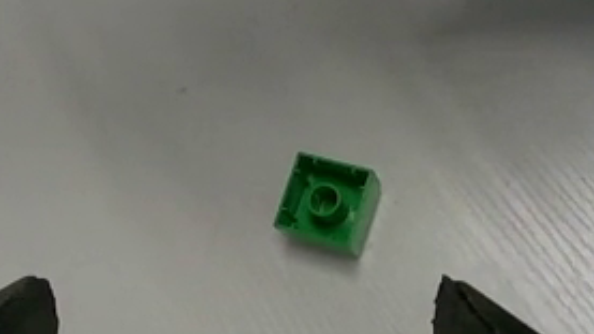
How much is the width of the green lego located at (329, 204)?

about 1.4 inches

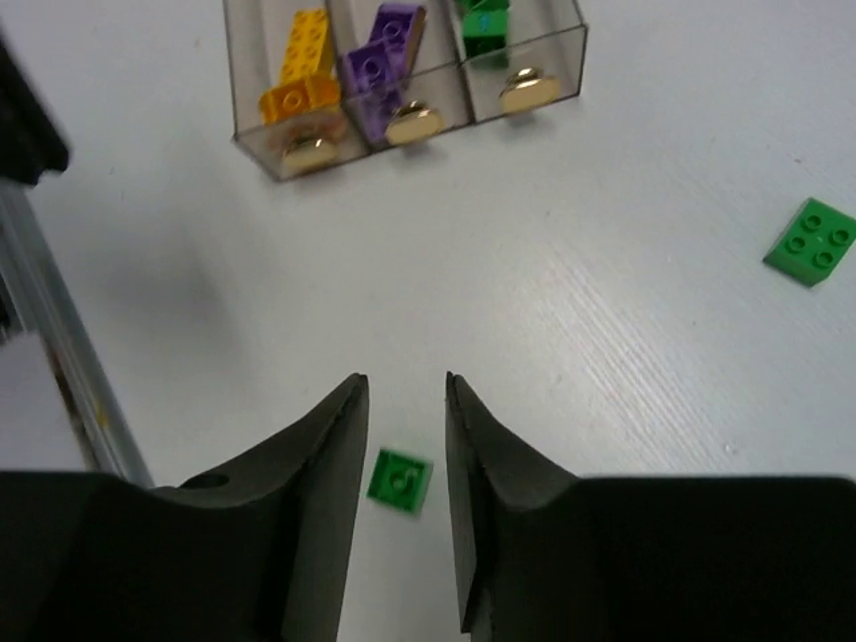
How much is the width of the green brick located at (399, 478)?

about 1.4 inches

